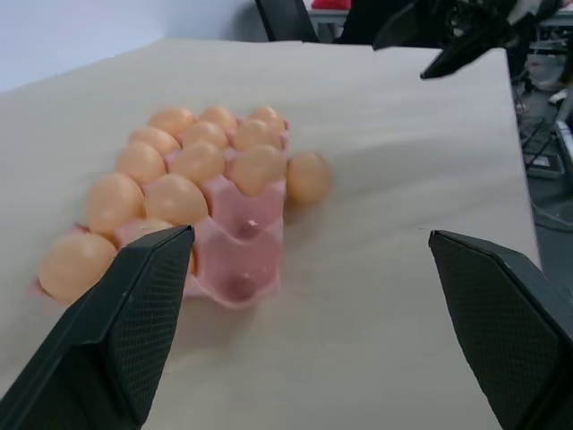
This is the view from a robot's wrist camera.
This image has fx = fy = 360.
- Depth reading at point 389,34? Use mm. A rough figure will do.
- About 319 mm.
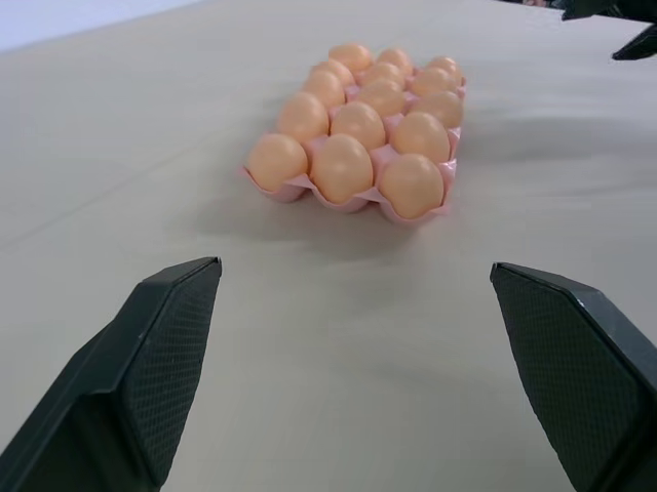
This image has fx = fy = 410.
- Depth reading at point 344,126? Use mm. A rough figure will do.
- About 257 mm.
